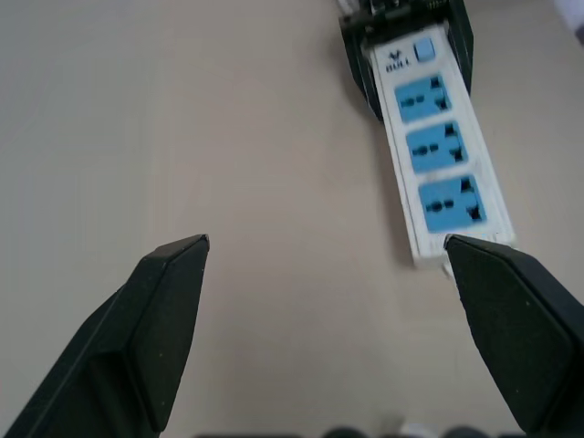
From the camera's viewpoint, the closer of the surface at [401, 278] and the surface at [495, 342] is the surface at [495, 342].
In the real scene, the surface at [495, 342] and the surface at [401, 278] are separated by 16.4 centimeters, point to point.
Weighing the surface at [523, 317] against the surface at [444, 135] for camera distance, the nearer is the surface at [523, 317].
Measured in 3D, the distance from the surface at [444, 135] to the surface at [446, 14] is 9.6 centimeters.
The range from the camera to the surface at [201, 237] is 9.7 centimeters.
